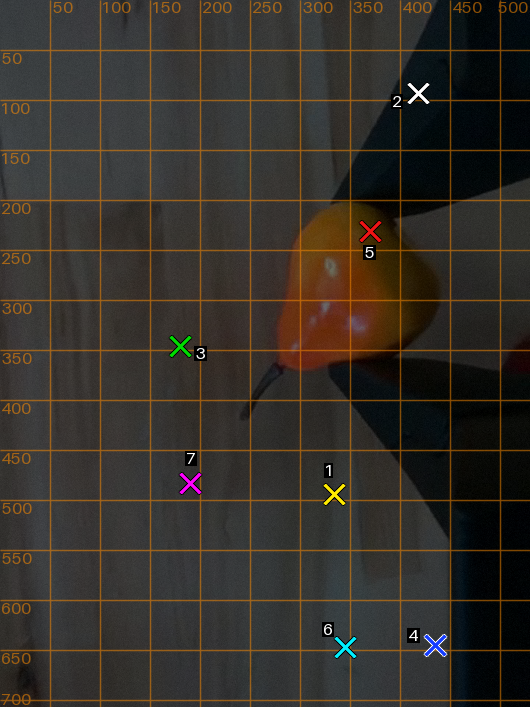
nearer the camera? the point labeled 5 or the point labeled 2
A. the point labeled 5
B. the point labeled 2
B

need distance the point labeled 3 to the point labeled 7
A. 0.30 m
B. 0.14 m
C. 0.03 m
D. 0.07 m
C

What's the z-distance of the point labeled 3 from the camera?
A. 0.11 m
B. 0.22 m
A

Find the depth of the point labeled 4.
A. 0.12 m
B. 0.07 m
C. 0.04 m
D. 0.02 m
A

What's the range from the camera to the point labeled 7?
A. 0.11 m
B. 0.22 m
A

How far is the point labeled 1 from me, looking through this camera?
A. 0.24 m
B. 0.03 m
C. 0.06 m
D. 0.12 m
D

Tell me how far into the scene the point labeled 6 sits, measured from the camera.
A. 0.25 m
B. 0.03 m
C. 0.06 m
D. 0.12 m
D

